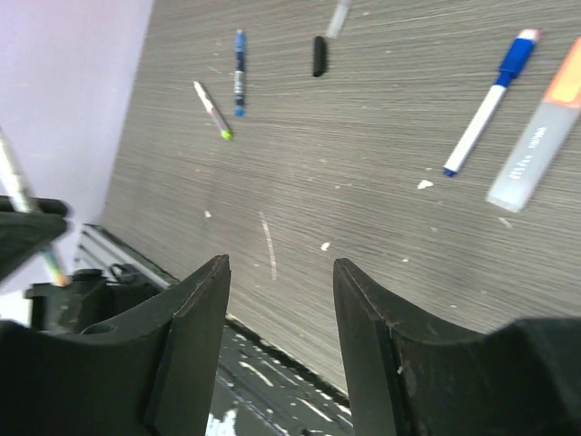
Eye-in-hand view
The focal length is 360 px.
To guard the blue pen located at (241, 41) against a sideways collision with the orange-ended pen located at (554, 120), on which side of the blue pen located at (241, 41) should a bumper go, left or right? right
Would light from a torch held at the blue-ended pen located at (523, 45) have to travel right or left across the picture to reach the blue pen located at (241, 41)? left
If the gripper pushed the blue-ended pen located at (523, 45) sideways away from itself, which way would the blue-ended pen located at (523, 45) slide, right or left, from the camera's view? right
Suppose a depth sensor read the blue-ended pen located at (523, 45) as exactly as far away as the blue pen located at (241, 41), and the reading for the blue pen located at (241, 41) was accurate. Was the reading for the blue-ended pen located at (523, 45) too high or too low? too high
